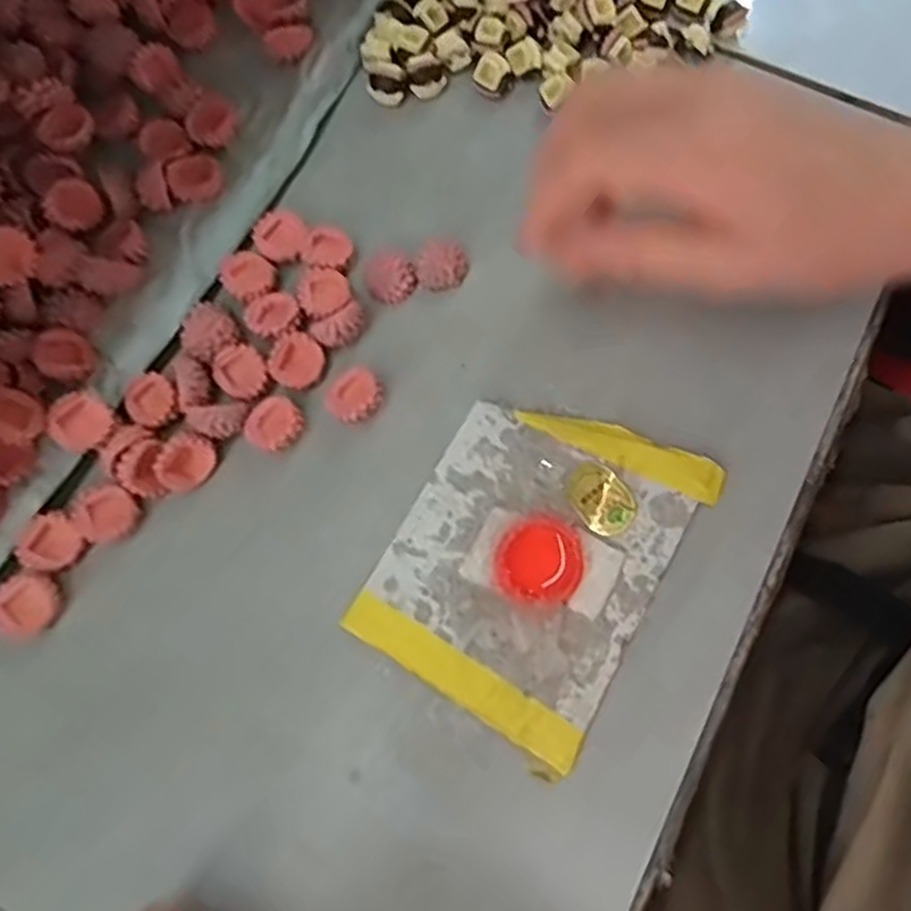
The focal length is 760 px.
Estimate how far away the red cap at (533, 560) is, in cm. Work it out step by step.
Opposite edges: (493, 560), (585, 560)
Physical size ≈ 3.2 cm
Size in pixels = 585 - 493 = 92 px
Depth = focal length × physical size / size in pixels = 760 × 3.2 / 92 = 26.4 cm
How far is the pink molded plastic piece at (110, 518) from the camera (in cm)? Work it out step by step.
Opposite edges: (79, 530), (135, 499)
Physical size ≈ 2.3 cm
Size in pixels = √((135 - 79)² + (530 - 499)²) = 64 px
Depth = focal length × physical size / size in pixels = 760 × 2.3 / 64 = 27.3 cm
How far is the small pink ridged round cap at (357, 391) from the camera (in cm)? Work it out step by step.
Opposite edges: (325, 395), (384, 395)
Physical size ≈ 2.2 cm
Size in pixels = 384 - 325 = 59 px
Depth = focal length × physical size / size in pixels = 760 × 2.2 / 59 = 28.3 cm
